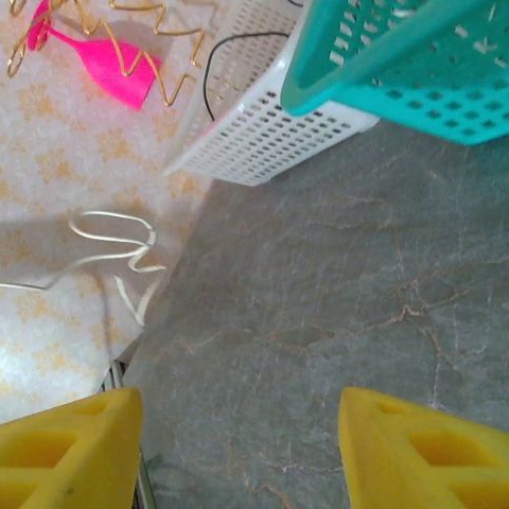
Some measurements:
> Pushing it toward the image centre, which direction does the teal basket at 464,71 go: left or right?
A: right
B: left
B: left
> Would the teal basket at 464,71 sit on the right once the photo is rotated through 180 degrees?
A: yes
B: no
B: no
